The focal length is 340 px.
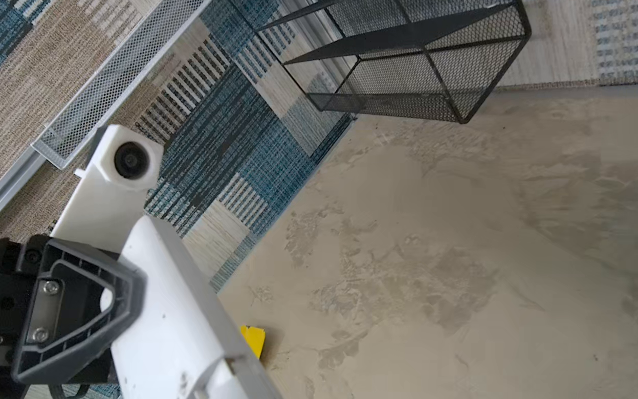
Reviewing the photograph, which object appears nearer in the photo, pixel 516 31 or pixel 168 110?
pixel 516 31

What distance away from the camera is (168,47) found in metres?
0.534

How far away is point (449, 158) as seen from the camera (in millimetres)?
525

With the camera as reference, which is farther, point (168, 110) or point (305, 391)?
point (168, 110)

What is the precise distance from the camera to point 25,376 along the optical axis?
13.4 centimetres

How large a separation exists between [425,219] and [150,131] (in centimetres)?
49.7

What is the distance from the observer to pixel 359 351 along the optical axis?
1.319ft

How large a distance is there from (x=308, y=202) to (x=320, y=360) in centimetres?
30.8

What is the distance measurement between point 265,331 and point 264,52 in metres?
0.506

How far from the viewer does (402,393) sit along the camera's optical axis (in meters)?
0.347

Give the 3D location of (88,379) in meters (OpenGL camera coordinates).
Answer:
(-0.118, -0.086, -0.155)

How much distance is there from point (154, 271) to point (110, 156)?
101 mm

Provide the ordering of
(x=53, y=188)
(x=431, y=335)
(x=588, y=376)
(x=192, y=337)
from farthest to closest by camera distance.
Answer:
(x=53, y=188) → (x=431, y=335) → (x=588, y=376) → (x=192, y=337)

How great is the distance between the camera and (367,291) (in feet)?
1.489

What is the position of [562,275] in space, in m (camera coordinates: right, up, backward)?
(0.214, -0.066, -0.341)

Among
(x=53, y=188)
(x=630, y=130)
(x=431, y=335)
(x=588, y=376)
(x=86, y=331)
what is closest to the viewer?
(x=86, y=331)

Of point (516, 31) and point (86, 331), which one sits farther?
point (516, 31)

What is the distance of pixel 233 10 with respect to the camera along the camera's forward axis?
66.7cm

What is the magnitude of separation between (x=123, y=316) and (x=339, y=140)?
65.7 centimetres

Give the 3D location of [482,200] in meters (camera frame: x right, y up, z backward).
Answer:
(0.188, -0.004, -0.444)

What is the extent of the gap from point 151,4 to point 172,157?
245 millimetres

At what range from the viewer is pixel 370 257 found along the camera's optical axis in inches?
19.22

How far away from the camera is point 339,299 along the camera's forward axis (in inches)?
18.54
